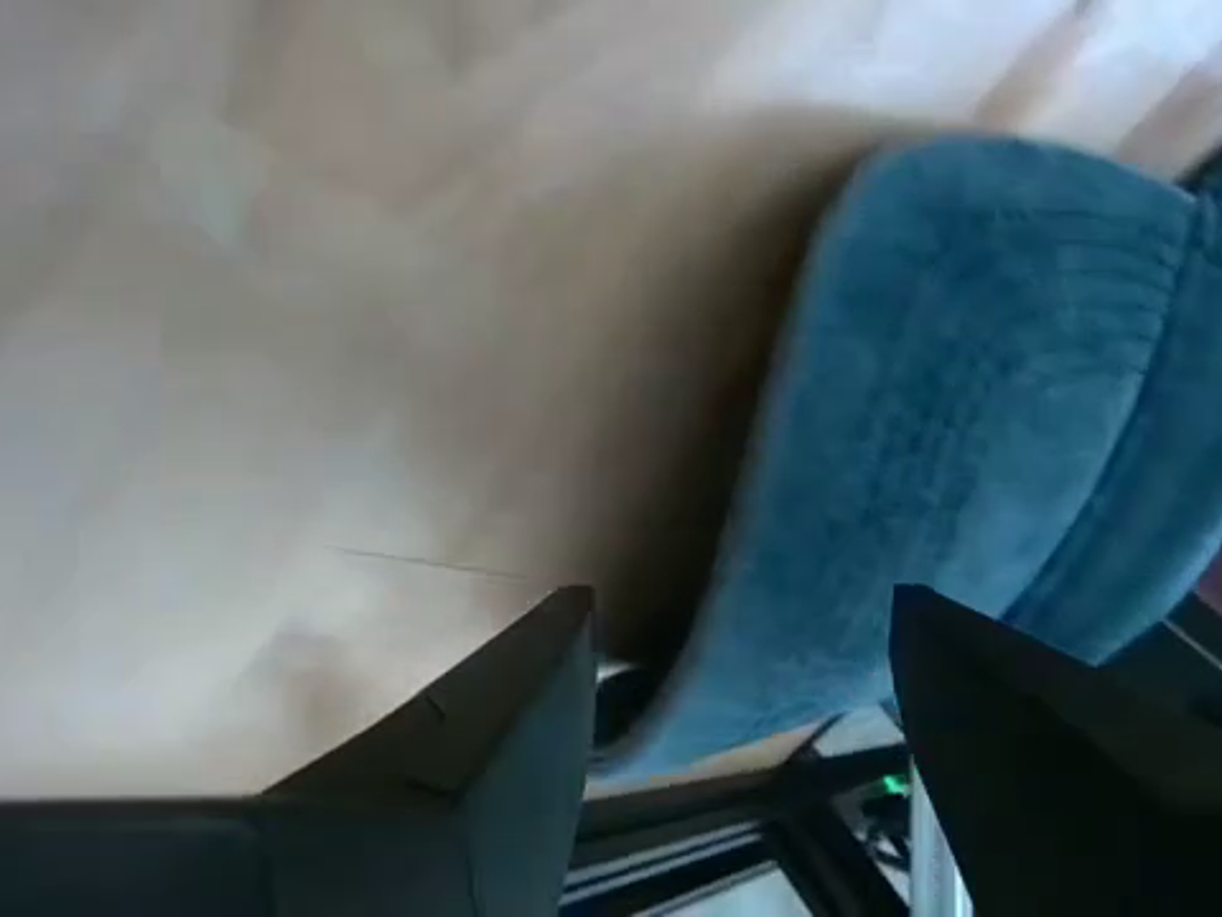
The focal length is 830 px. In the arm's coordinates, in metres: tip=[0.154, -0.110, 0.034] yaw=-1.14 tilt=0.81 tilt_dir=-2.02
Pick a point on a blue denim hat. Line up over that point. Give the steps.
Blue denim hat: pixel (1103, 355)
Spot straight below the gripper: (576, 415)
Error right in the picture ≈ 0.086 m
Error up in the picture ≈ -0.005 m (measured parallel to the ground, though from here the point appears above the landing spot)
Picture right, in the arm's axes = (cos(yaw), sin(yaw)) = (cos(-1.14), sin(-1.14)) = (0.418, -0.909)
Picture up, in the arm's axes = (-sin(yaw), cos(yaw)) = (0.909, 0.418)
Move = error right · picture right + error up · picture up = 0.086 · (0.418, -0.909) + (-0.005) · (0.909, 0.418) = (0.031, -0.080) m
Goal = tip + move = (0.154, -0.110) + (0.031, -0.080) = (0.185, -0.190) m
Distance to move = √(0.031² + (-0.080)²) = 0.086 m
Lined up to begin with (within 0.02 m)? 0.086 ≥ 0.02, so no
